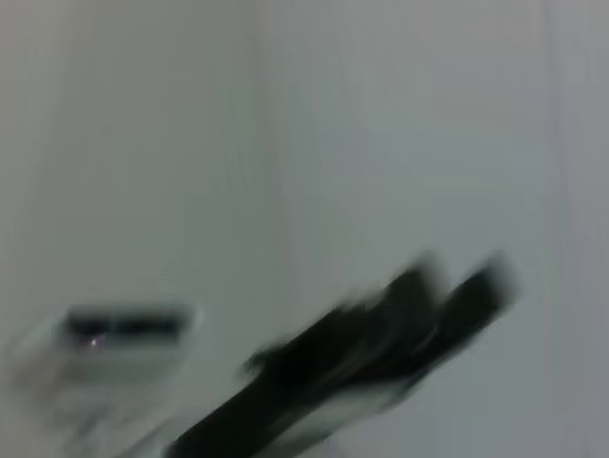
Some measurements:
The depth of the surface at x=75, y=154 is 898 mm.
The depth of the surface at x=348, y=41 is 902 mm.
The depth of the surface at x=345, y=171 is 910 mm.
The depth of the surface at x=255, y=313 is 959 mm.
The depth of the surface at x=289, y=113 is 961 mm.
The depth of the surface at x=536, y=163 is 740 mm.
